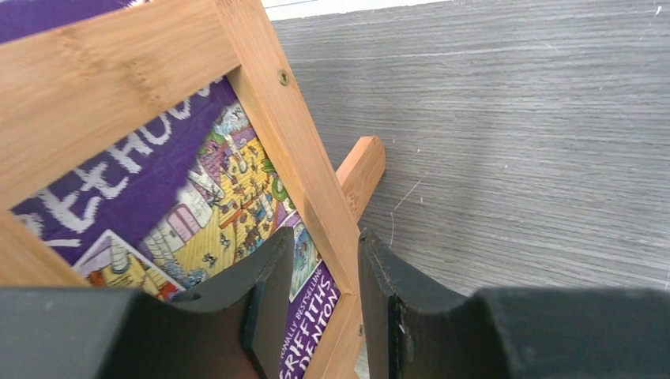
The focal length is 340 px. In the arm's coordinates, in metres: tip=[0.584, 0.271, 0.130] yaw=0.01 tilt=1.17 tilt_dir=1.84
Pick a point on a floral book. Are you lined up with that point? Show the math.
Floral book: at (168, 207)
Where the gripper would land if it went straight down: (404, 248)
Error right in the image ≈ -0.028 m
Error up in the image ≈ 0.006 m
Image right, in the arm's axes = (cos(yaw), sin(yaw)) = (cos(0.01), sin(0.01)) = (1.000, 0.010)
Image up, in the arm's axes = (-sin(yaw), cos(yaw)) = (-0.010, 1.000)
Move = error right × image right + error up × image up = -0.028 × (1.000, 0.010) + 0.006 × (-0.010, 1.000) = (-0.028, 0.006) m
Target = tip + move = (0.584, 0.271) + (-0.028, 0.006) = (0.556, 0.277) m
Distance to move = √((-0.028)² + 0.006²) = 0.029 m
Lined up (within 0.02 m)? 0.029 ≥ 0.02, so no
